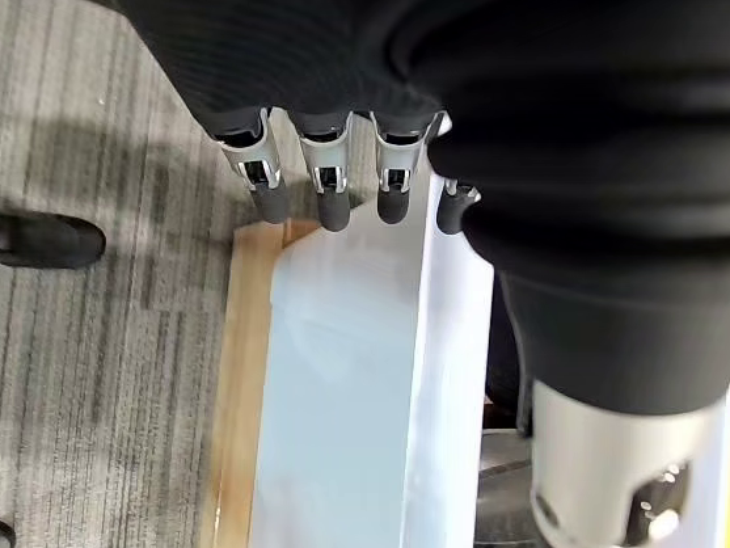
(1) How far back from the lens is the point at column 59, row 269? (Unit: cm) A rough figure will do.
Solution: 50 cm.
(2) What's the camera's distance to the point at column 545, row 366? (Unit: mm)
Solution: 69 mm.
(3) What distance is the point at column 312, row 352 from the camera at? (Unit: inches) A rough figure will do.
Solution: 12 in.
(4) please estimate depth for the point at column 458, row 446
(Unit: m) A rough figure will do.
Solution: 0.16 m.
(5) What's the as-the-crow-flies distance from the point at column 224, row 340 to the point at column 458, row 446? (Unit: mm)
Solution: 488 mm.
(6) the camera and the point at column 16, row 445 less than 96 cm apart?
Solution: Yes.
